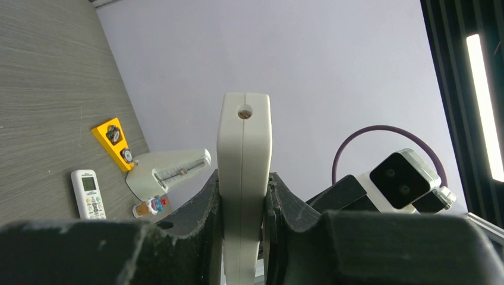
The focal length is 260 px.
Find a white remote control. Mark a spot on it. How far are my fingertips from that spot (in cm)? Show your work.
Where the fingertips would meet: pixel (246, 174), depth ≈ 14.9 cm
White remote control: pixel (243, 148), depth ≈ 9.2 cm
Forward = object depth - fingertip depth = 9.2 - 14.9 = -5.7 cm
Right of the fingertips ≈ 0.0 cm
Down from the fingertips ≈ -1.6 cm
Straight-line distance = √(forward² + right² + down²) = √((-5.7)² + 0.0² + (-1.6)²) = 5.9 cm
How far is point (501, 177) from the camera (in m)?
2.041
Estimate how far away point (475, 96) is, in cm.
208.1
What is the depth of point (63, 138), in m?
0.471
